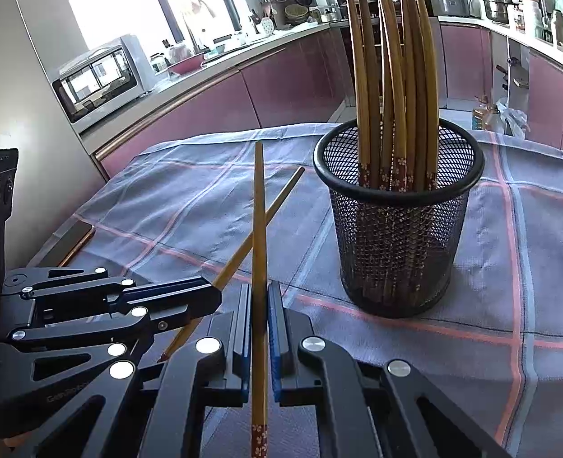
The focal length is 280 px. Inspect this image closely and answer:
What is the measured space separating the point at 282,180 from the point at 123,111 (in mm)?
680

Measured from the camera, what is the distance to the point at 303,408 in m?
0.14

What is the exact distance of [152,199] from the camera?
363 mm

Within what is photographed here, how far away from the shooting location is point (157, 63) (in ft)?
4.07

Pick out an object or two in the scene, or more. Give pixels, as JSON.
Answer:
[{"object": "black mesh cup", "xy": [397, 228]}]

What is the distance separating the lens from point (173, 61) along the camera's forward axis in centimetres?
127.0

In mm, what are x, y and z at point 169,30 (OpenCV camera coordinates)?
(-685, -1275, 1339)

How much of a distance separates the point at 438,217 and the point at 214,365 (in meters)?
0.11

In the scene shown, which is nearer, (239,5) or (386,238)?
(386,238)

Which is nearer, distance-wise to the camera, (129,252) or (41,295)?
(41,295)

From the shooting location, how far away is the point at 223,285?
15.9cm

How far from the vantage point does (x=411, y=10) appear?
12.5 cm

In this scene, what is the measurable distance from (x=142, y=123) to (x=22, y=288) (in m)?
0.74

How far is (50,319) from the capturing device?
11.3 centimetres

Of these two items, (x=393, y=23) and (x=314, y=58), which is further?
(x=314, y=58)

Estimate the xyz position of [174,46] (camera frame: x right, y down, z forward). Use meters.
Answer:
(-0.575, -1.020, 1.220)

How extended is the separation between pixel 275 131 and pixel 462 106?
227.0 cm

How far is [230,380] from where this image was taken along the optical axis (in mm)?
70
